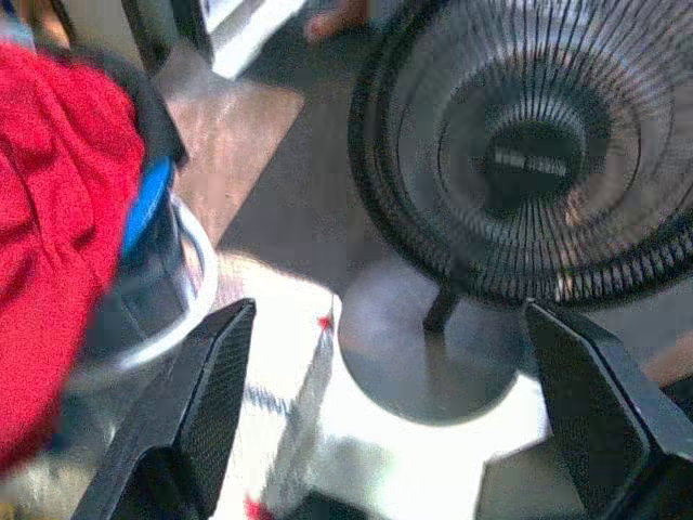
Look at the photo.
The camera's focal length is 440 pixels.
Find the depth of the point at (244, 47). Give it in inches.
43.3
Would you say the point at (468, 259) is behind the blue-rimmed basket at (146, 211), depth-wise, from the camera's view? (yes/no)
Yes.
Who is nearer to the camera, the point at (428, 129) or the point at (596, 94)?
point at (596, 94)
What's the camera's distance to the point at (68, 74), in inches?
12.2
Report the depth value at the point at (361, 326). Give it in inches.
30.1
Say the depth of the point at (272, 156). Give it in inches.
36.9
